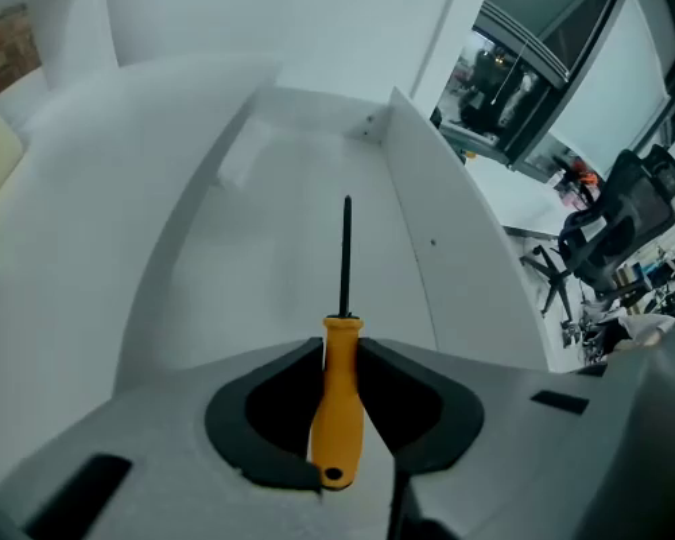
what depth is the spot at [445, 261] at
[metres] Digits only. 0.194
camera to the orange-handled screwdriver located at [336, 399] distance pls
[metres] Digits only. 0.101
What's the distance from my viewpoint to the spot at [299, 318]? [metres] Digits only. 0.189
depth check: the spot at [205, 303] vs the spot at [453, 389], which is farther spot at [205, 303]
